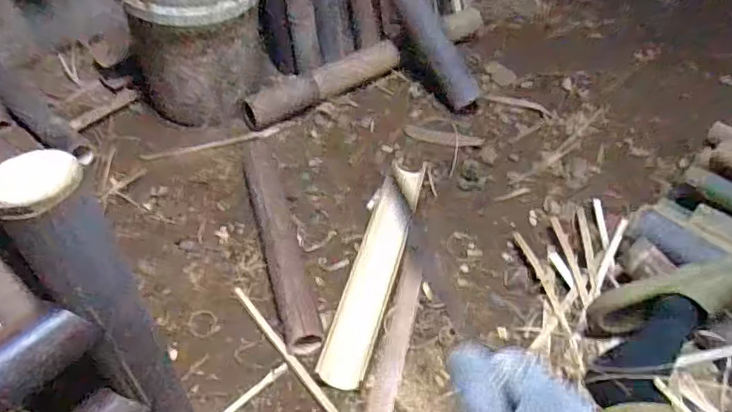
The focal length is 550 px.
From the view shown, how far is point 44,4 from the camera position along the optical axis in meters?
1.455

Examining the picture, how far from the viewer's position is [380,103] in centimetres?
133.6

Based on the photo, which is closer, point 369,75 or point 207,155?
point 207,155

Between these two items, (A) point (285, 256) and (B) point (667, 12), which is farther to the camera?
(B) point (667, 12)

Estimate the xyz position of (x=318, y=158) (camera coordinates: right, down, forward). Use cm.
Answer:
(-10.5, -10.5, 120.1)

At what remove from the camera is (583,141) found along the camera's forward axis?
1.222 m

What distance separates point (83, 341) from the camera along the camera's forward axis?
1.766 ft

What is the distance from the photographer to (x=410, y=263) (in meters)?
0.981

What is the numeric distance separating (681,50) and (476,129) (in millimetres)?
710

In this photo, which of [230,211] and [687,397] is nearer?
[687,397]

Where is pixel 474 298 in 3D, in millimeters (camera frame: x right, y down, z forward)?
(184, 157, 934)

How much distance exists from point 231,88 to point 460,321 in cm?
72.8

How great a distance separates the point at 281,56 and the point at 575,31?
889 millimetres

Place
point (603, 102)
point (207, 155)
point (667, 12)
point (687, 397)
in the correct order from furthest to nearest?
point (667, 12), point (603, 102), point (207, 155), point (687, 397)

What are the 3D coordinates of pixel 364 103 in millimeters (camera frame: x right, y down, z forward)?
(-5, -248, 1336)

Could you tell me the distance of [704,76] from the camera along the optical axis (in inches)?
54.42

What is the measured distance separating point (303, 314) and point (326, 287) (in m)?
0.110

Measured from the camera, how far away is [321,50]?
4.507ft

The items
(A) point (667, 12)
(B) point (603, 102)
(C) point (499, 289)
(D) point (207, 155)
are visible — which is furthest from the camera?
(A) point (667, 12)

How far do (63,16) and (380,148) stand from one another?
980 mm

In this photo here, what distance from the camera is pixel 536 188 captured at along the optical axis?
1.107m

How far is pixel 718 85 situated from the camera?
135.1 cm

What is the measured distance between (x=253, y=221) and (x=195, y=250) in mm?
121
